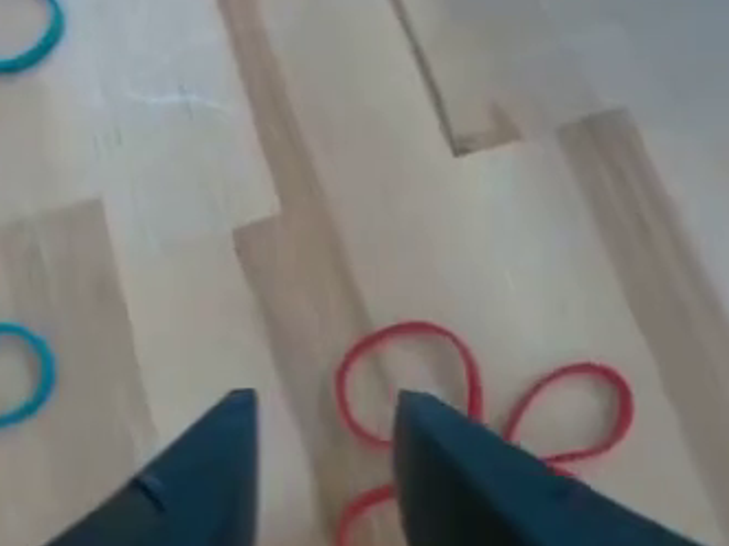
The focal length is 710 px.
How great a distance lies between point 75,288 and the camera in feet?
0.559

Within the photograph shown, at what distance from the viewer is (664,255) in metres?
0.174

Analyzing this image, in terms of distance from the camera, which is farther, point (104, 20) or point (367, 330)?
point (104, 20)

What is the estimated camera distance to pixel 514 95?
0.609ft

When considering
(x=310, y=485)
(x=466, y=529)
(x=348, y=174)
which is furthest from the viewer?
(x=348, y=174)

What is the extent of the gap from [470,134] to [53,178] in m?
0.107

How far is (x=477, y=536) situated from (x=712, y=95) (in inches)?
5.82

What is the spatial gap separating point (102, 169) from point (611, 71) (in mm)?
130

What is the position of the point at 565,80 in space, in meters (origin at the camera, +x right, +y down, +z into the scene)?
(0.049, -0.048, 0.187)

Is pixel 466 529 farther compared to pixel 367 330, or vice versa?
pixel 367 330

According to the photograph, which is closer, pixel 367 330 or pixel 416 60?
pixel 367 330

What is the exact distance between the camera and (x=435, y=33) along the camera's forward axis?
0.626 ft

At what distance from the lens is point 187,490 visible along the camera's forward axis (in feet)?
0.228

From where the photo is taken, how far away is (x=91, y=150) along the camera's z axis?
181mm

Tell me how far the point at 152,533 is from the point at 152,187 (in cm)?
13.1

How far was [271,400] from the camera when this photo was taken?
163mm

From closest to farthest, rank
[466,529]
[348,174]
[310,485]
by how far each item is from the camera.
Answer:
[466,529] < [310,485] < [348,174]

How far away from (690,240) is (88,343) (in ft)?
0.469

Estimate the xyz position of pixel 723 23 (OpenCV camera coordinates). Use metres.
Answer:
(0.088, -0.062, 0.191)

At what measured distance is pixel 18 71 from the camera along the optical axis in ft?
0.618

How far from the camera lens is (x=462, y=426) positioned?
0.307 ft

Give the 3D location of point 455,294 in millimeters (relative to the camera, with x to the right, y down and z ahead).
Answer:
(20, 5, 171)
